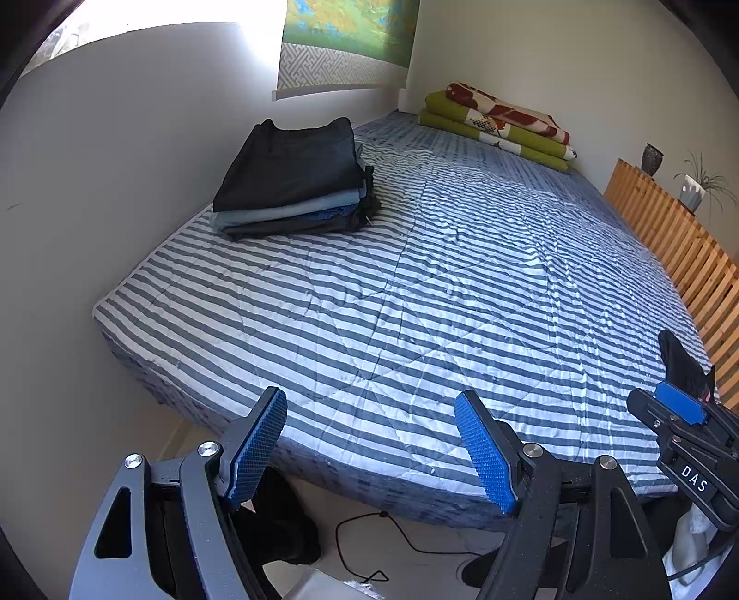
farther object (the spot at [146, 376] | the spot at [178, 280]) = spot at [178, 280]
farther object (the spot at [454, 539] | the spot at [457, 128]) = spot at [457, 128]
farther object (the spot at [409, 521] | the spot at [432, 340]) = spot at [409, 521]
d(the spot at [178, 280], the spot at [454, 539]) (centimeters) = 82
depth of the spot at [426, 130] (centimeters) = 127
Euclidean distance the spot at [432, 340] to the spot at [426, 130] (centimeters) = 139
